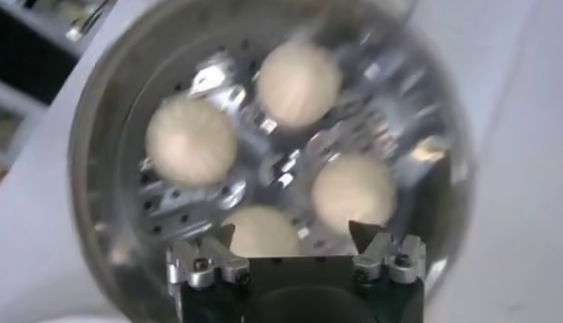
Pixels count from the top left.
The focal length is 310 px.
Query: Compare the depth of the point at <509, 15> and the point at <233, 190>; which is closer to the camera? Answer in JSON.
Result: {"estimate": "point at <233, 190>"}
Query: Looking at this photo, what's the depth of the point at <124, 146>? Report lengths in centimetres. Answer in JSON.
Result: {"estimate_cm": 25.7}
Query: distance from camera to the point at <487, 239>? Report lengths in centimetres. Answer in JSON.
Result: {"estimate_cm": 42.7}
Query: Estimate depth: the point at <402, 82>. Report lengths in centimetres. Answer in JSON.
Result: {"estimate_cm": 28.1}
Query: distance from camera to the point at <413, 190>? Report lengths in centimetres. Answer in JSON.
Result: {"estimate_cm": 27.9}
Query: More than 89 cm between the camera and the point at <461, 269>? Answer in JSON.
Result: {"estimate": false}
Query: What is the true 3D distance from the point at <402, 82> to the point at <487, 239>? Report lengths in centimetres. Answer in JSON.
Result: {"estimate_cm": 29.5}
